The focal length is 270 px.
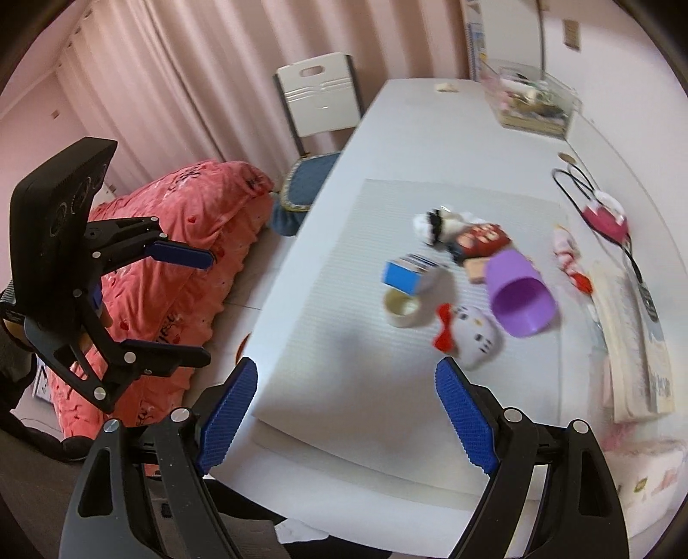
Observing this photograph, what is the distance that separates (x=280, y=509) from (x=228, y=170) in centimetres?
139.4

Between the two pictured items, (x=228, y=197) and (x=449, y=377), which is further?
(x=228, y=197)

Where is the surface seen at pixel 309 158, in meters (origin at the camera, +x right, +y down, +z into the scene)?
(-0.159, -0.652, 1.167)

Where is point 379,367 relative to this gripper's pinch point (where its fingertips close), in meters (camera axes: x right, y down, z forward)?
(0.038, 0.041, 0.135)

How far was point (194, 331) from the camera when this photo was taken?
3.567 ft

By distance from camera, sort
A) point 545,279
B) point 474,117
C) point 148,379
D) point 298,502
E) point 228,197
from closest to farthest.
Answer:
point 298,502
point 545,279
point 474,117
point 148,379
point 228,197

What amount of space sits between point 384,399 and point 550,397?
7.03 inches

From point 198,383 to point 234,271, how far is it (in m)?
0.616

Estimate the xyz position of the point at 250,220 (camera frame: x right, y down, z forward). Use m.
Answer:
(-0.501, -0.394, 1.356)

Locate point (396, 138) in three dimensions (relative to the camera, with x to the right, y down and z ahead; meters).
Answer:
(0.123, -0.349, 0.522)

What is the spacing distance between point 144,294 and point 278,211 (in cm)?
64.3

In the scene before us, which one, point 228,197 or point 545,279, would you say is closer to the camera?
point 545,279

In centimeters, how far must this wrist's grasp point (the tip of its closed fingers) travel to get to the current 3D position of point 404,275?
14.5

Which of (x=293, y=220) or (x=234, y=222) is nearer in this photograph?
(x=293, y=220)

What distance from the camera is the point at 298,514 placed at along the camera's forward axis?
0.196 m

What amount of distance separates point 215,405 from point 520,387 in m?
0.264

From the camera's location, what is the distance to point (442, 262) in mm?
314

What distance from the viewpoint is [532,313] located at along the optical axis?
0.762 ft

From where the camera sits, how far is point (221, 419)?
0.079 metres

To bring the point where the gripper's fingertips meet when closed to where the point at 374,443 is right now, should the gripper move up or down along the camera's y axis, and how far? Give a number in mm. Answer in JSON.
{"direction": "down", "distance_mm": 108}

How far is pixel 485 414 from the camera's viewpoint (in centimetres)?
7.3

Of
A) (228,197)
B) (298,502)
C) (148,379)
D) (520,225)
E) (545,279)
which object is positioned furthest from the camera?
(228,197)

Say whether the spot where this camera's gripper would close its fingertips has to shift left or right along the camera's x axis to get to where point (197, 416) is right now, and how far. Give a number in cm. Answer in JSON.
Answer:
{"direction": "left", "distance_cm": 5.1}

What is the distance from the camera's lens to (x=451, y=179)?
40.0cm

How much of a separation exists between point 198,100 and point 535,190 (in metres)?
1.723

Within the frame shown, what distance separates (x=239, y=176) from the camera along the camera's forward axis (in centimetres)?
121.2

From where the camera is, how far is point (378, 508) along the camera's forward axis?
0.186 m
